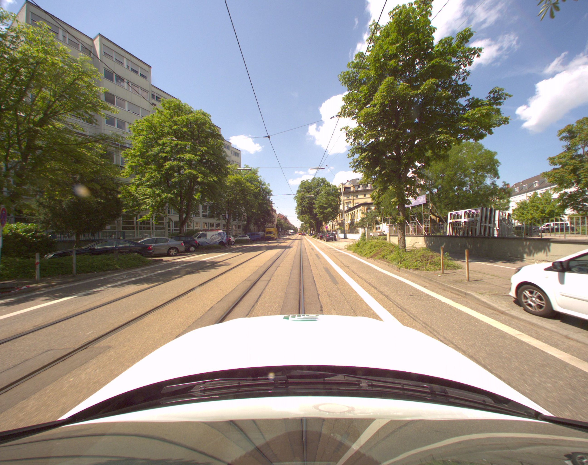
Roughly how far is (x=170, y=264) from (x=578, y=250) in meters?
14.5

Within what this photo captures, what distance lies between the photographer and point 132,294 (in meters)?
5.73

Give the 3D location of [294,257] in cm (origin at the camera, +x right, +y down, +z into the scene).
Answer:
(-22, 157, 1330)

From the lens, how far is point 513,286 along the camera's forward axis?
14.6 ft

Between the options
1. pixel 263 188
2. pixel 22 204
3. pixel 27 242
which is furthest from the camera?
pixel 263 188

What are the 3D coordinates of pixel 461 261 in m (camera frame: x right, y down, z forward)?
(7.25, 1.32, 9.78)

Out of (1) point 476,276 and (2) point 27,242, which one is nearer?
(1) point 476,276

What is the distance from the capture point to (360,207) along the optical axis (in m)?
55.3

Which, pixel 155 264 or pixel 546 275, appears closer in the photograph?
pixel 546 275

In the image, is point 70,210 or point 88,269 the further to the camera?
point 70,210

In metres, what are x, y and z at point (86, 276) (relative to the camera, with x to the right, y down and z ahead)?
(-8.41, 1.77, 8.75)

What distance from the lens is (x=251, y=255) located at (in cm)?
1539

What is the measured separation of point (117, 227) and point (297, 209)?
47.1 m

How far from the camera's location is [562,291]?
141 inches

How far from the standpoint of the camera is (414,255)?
9.47m

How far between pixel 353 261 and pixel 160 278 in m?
8.50

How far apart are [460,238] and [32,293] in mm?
17806

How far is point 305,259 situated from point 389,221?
4079 centimetres

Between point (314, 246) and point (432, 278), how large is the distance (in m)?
17.1

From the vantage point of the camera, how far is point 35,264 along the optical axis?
28.7 ft

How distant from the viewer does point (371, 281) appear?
6.70 metres

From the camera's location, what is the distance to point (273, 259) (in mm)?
12630

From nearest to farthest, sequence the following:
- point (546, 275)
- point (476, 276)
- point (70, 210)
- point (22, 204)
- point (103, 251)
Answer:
point (546, 275)
point (476, 276)
point (22, 204)
point (103, 251)
point (70, 210)
